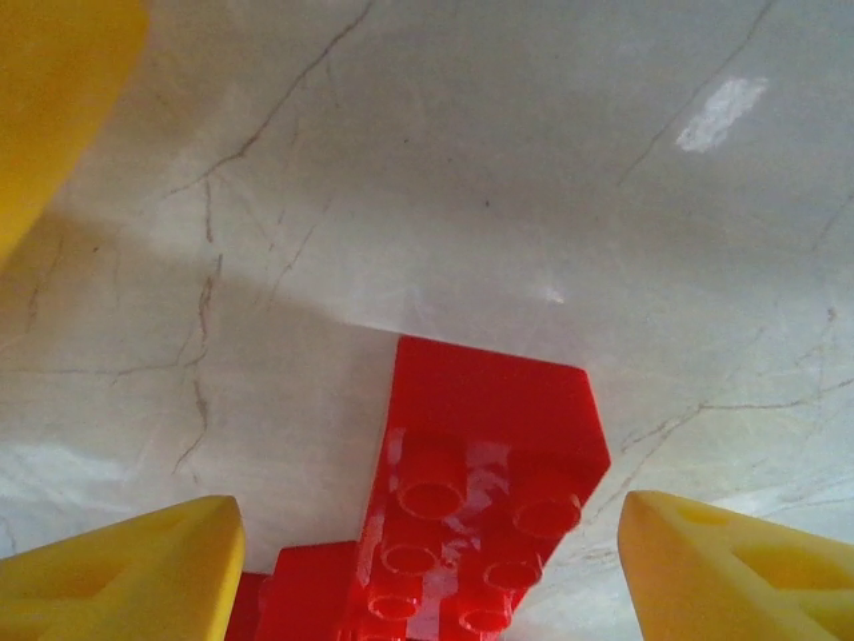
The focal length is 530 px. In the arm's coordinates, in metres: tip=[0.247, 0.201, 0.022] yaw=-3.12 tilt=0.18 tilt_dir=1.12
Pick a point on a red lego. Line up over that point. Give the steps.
Red lego: pixel (494, 454)
Where the gripper would land: (429, 520)
Offset right in the image ≈ 0.010 m
Offset up in the image ≈ 0.027 m
Image right, in the arm's axes = (cos(yaw), sin(yaw)) = (cos(-3.12), sin(-3.12)) = (-1.000, -0.022)
Image up, in the arm's axes = (-sin(yaw), cos(yaw)) = (0.022, -1.000)
Move = offset right × image right + offset up × image up = 0.010 × (-1.000, -0.022) + 0.027 × (0.022, -1.000) = (-0.009, -0.027) m
Target = tip + move = (0.247, 0.201) + (-0.009, -0.027) = (0.238, 0.174) m
Distance to move = √((-0.009)² + (-0.027)²) = 0.028 m
Lined up before moving (within 0.02 m)? 0.028 ≥ 0.02, so no
